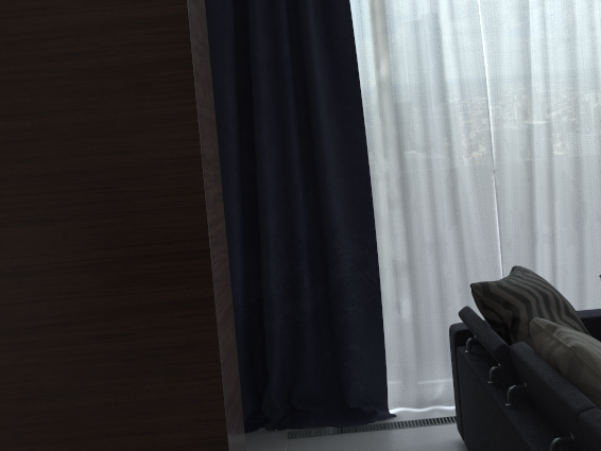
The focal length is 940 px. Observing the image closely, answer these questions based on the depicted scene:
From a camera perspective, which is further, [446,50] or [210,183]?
[446,50]

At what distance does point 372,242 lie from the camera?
4443 millimetres

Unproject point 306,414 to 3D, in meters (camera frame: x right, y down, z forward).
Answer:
(0.03, 0.90, 4.50)

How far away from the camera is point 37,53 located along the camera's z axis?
278 centimetres

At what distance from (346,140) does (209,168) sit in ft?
5.13

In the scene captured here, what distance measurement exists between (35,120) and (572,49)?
2.65 metres

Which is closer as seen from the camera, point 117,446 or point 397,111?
point 117,446

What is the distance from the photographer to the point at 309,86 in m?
4.36

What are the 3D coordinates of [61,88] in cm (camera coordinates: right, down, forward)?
(-70, -40, 278)

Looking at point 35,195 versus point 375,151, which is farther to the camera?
point 375,151

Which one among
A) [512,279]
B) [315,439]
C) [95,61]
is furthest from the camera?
[315,439]

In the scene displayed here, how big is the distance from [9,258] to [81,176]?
1.05 feet

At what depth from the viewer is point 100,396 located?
2.84m

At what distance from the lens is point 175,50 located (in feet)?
9.07

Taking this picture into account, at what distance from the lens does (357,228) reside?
4.44m

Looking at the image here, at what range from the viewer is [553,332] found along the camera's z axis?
2.76 meters

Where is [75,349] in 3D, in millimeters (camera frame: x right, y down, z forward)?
(-662, 366, 2833)

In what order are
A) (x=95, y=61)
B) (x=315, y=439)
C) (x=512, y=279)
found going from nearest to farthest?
(x=95, y=61) → (x=512, y=279) → (x=315, y=439)

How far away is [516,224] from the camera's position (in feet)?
14.8

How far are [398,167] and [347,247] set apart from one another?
45cm

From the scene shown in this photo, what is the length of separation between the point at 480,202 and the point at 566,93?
66 cm

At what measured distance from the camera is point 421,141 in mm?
4465

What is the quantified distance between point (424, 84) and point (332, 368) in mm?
1431
